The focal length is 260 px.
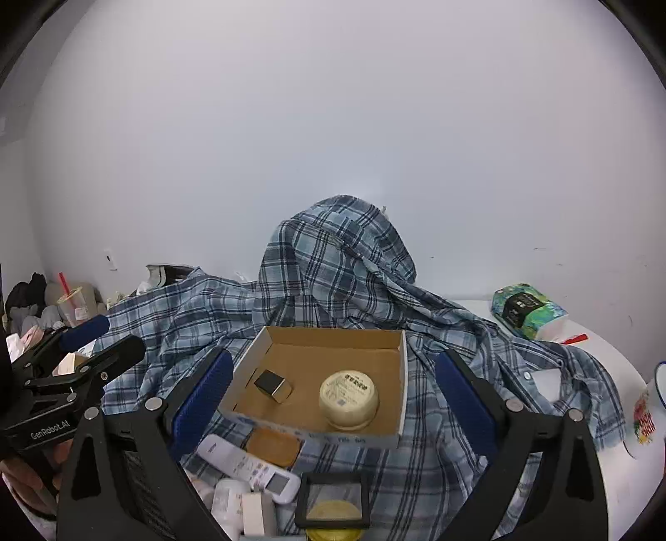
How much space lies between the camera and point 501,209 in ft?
1.335

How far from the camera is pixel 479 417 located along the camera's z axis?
0.065 meters

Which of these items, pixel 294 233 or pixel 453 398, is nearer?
pixel 453 398

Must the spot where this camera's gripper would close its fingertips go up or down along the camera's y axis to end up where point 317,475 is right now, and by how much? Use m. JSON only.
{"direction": "down", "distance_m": 0.172}

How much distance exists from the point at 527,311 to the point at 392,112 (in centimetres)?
41.9

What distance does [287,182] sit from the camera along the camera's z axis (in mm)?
484

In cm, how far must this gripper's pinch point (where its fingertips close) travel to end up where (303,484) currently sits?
19.4

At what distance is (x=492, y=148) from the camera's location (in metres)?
0.360

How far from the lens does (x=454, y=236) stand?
0.457 m

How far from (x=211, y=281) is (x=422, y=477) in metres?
0.505

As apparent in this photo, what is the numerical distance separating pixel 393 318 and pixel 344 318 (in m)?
0.082

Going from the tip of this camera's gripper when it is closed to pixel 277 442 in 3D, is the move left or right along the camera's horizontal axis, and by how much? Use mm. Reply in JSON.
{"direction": "left", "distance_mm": 66}

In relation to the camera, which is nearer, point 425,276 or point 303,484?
point 303,484

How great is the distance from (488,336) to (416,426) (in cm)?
14.7

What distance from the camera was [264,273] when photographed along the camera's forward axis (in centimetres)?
39.7

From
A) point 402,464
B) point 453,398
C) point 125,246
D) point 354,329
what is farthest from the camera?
point 125,246

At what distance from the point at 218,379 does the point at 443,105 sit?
49.9cm

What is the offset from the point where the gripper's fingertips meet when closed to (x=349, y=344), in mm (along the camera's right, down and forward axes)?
(28, 72, 280)

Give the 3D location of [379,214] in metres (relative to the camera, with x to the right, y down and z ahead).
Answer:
(0.072, -0.095, 0.373)

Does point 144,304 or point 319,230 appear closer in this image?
point 319,230

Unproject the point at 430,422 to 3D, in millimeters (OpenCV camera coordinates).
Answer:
(117, 171, 253)

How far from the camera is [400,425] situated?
0.773 feet

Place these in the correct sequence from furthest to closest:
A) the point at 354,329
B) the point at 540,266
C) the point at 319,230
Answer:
1. the point at 540,266
2. the point at 354,329
3. the point at 319,230

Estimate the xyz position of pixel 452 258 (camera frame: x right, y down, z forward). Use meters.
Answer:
(0.244, -0.040, 0.477)

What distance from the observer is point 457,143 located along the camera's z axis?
1.235 ft

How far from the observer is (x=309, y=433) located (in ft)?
0.826

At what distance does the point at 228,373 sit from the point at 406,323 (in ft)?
1.125
